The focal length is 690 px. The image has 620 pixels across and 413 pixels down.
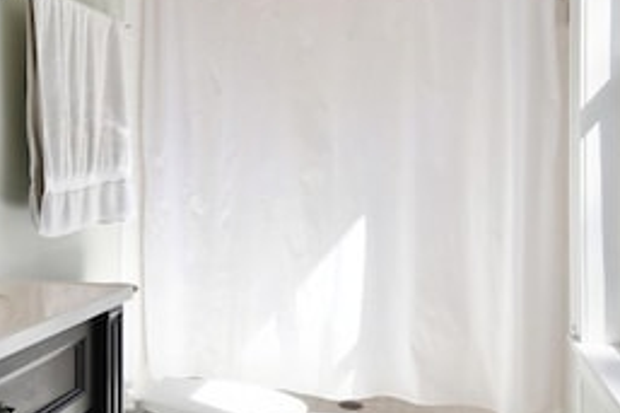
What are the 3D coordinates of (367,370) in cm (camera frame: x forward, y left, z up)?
(231, -18, -53)

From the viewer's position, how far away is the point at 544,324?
7.15ft

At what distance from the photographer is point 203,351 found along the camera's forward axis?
240 cm

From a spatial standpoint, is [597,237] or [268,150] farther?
[268,150]

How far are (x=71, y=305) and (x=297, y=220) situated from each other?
1355mm

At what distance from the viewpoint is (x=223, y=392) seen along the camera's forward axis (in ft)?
6.16

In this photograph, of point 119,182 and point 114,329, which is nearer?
point 114,329

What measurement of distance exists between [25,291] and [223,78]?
4.51 feet

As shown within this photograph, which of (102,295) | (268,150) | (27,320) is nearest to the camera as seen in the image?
(27,320)

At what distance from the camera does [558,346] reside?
7.21 feet

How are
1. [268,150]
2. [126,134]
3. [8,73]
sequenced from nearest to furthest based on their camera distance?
[8,73] < [126,134] < [268,150]

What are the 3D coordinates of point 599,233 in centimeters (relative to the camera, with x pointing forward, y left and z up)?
(181, -71, -6)

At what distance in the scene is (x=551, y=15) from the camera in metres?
2.10

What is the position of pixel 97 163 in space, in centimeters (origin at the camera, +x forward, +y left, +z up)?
(184, 59, 12)

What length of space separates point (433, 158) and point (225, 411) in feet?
3.33

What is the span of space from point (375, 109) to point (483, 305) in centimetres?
70

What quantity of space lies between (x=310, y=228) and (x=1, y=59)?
1.13m

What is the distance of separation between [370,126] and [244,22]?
560mm

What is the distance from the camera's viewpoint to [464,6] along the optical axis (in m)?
2.17

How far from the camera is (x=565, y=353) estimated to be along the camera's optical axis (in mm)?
2196

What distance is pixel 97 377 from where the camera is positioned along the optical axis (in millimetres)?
1086

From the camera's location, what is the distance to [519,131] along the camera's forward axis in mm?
2141

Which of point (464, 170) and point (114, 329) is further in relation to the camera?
point (464, 170)
